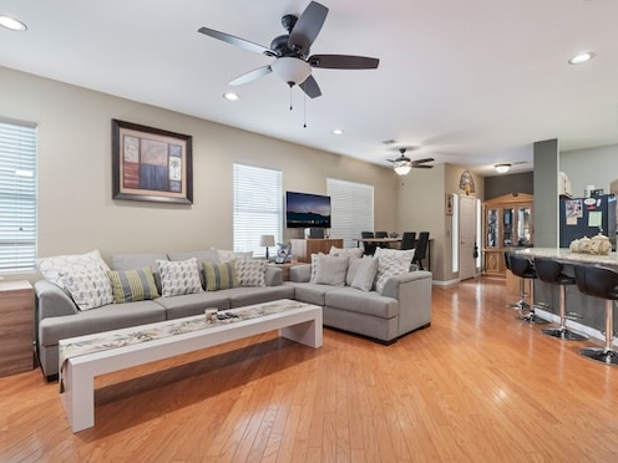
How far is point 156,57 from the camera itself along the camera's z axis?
3194 mm

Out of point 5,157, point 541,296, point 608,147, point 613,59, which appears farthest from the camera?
point 608,147

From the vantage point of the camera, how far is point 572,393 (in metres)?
2.34

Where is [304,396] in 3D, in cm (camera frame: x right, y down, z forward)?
(-2, 125, 249)

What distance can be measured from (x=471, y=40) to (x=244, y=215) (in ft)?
12.6

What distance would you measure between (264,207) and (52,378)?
3.48 metres

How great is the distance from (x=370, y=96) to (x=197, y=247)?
311 centimetres

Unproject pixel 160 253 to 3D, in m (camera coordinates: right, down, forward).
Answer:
(-1.93, 0.29, 4.47)

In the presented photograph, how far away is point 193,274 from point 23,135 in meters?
2.19

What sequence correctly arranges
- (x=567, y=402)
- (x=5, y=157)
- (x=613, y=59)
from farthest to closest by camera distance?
(x=5, y=157) → (x=613, y=59) → (x=567, y=402)

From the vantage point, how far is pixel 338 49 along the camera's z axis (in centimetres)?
294

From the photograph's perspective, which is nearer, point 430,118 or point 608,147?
point 430,118

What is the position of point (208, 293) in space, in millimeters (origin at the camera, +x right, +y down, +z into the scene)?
(-1176, 738, 4016)

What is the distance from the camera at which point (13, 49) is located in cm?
315

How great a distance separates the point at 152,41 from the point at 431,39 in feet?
7.71

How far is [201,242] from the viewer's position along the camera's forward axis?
16.0 ft

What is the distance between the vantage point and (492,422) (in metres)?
2.04

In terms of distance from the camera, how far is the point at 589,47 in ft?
8.90

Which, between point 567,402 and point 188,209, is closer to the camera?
point 567,402

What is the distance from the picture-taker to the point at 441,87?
3580 millimetres

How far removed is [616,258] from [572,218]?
2.29 metres

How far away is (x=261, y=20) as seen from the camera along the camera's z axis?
2.59m

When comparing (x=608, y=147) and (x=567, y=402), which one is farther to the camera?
(x=608, y=147)
